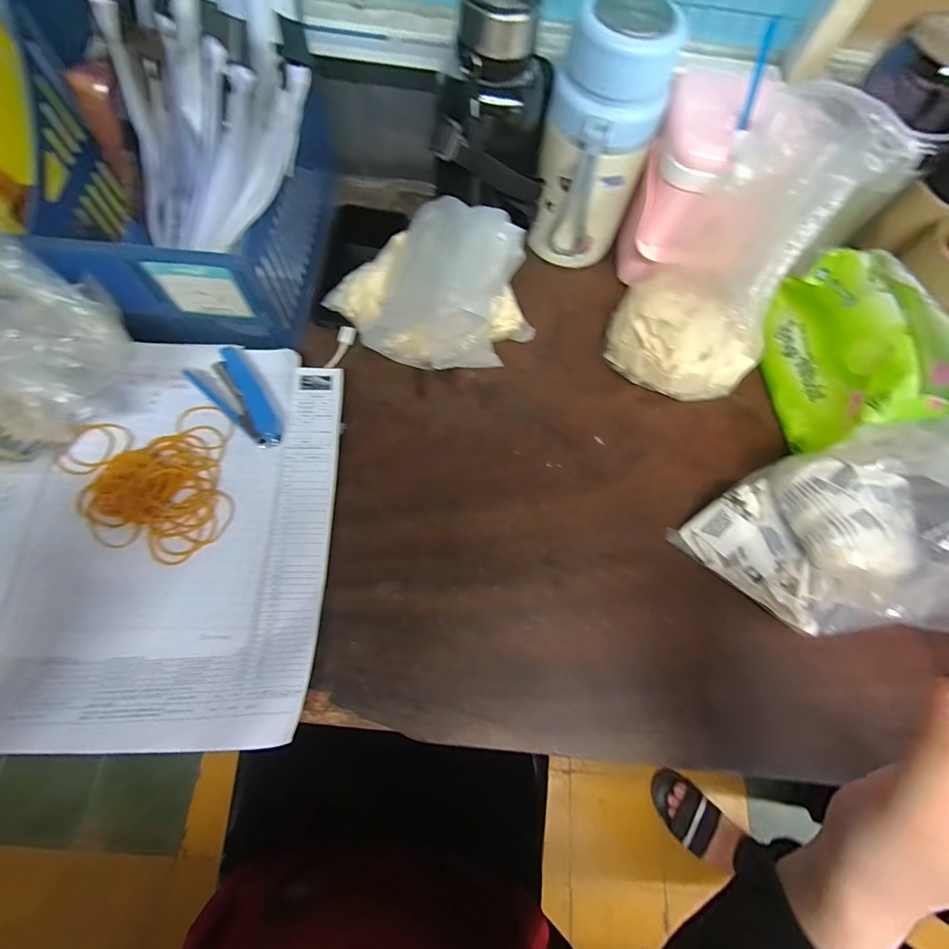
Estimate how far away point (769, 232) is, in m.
0.301
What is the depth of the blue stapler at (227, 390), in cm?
36.9
